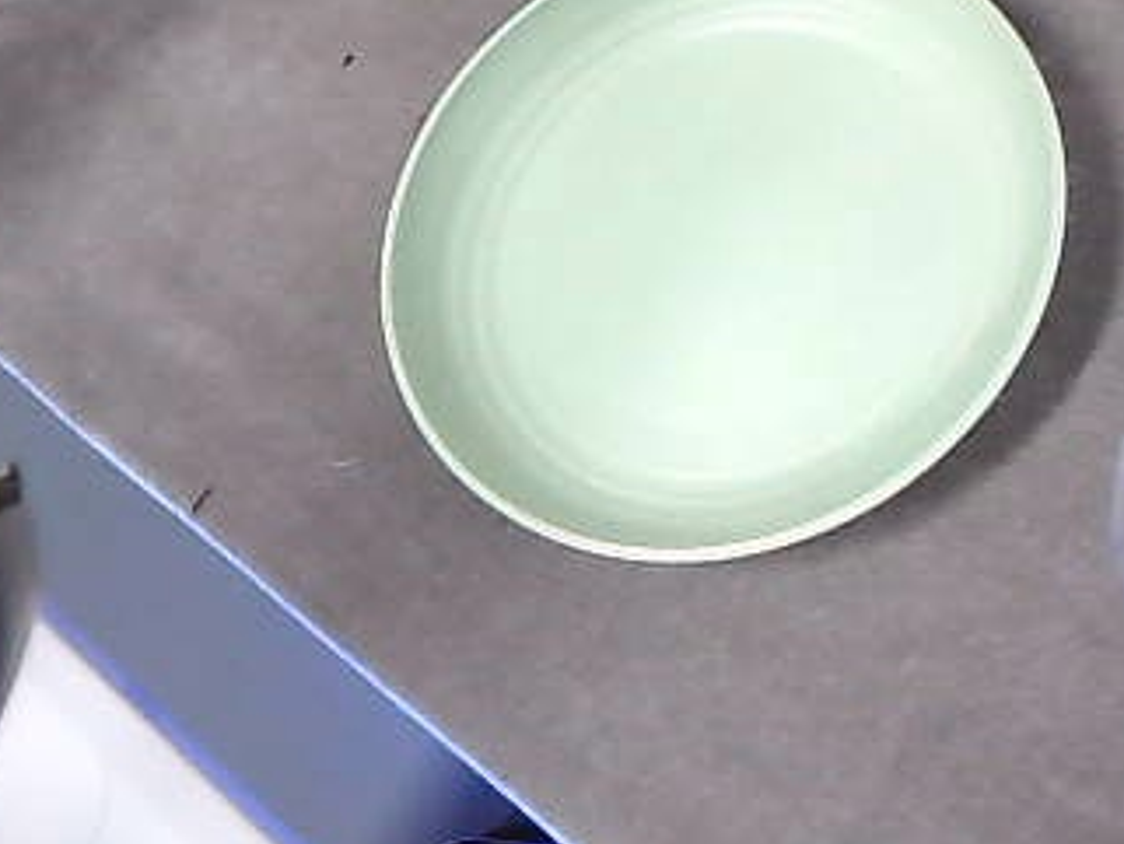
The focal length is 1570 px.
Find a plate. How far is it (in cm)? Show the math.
Location: (723, 229)
Opposite edges: (405, 398), (1040, 80)
Span in the image = sqrt((1040 - 405)**2 + (398 - 80)**2) = 710 px
Physical span ~ 19.6 cm
Depth = focal length * physical span / span in the image = 1570 * 19.6 / 710 = 43.3 cm
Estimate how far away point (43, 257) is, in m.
0.560
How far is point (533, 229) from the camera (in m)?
0.481
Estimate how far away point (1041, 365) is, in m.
0.409
